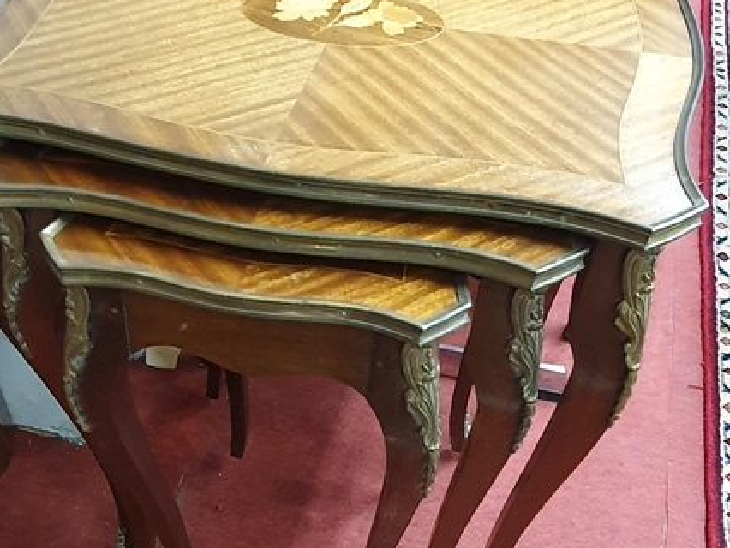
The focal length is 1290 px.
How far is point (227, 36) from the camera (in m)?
1.073
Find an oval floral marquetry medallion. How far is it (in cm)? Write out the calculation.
Location: (341, 16)
Opposite edges: (242, 5), (442, 26)
Size in the image = sqrt((442 - 242)^2 + (26 - 5)^2) = 201 px
Physical size ≈ 17.2 cm
Depth = focal length * physical size / size in the image = 1290 * 17.2 / 201 = 110.4 cm
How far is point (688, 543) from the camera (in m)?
1.388
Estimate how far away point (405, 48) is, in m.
1.060
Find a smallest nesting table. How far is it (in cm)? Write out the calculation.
Location: (264, 341)
Opposite edges: (45, 245), (439, 427)
Size in the image = sqrt((439 - 45)^2 + (427 - 245)^2) = 434 px
Physical size ≈ 31.4 cm
Depth = focal length * physical size / size in the image = 1290 * 31.4 / 434 = 93.3 cm
